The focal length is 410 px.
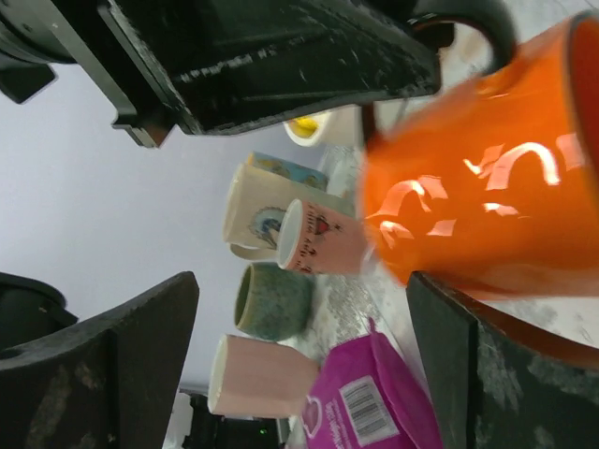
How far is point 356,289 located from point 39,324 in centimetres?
29.4

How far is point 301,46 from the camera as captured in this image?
4.56 inches

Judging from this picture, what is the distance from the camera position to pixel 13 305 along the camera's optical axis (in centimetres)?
34.1

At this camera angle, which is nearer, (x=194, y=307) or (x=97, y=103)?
(x=194, y=307)

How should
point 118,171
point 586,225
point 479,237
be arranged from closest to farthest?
point 586,225 < point 479,237 < point 118,171

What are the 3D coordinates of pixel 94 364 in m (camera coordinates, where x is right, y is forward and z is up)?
(-0.040, 0.078, -0.027)

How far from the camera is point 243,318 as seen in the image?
0.510m

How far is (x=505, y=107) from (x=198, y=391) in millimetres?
882

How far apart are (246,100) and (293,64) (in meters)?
0.023

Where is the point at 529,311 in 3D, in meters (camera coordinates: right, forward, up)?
(0.127, 0.220, -0.048)

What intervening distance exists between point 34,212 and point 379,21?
734 millimetres

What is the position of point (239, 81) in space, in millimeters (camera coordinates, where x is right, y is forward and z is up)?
(-19, 131, 46)

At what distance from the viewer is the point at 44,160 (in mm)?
639

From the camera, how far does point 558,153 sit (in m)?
0.095

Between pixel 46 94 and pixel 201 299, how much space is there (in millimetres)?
440

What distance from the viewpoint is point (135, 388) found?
9.6 centimetres

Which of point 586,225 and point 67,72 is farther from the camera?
point 67,72

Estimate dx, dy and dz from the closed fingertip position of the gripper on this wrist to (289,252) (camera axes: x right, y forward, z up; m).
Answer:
(-0.010, 0.243, -0.007)

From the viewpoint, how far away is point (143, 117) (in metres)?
0.134

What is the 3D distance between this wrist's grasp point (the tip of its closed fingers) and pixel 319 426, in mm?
154

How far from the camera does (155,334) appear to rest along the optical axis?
0.355ft

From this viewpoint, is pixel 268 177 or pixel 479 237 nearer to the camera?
pixel 479 237

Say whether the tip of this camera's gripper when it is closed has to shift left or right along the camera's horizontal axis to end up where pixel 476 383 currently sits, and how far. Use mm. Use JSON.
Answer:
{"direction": "right", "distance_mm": 39}

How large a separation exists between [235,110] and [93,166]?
60.9cm

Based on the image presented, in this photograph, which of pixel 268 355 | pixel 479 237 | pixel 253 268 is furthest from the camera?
pixel 253 268

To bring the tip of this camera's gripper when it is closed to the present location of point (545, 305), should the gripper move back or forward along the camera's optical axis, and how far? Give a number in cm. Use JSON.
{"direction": "forward", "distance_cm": 6.2}

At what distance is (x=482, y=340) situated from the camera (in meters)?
0.087
